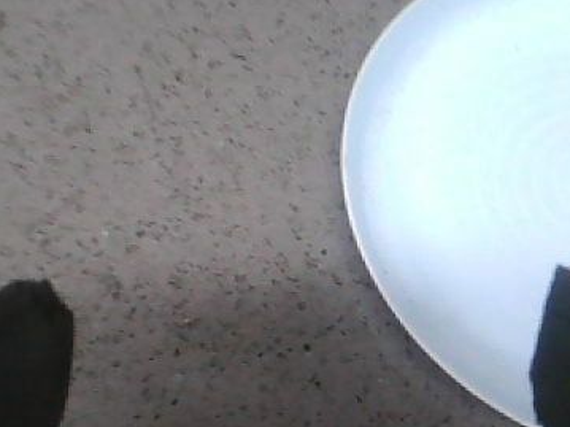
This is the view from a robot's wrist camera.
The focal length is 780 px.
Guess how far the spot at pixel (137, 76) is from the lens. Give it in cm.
Depth: 28.8 cm.
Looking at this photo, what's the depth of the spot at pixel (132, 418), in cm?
24.1 cm or so.
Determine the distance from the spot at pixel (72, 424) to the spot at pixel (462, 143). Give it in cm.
16.0 cm or so.
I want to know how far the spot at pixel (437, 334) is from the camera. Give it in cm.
It's about 24.3 cm away.
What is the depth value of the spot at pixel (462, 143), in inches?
Roughly 11.0 in.
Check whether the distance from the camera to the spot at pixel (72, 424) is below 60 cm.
Yes.
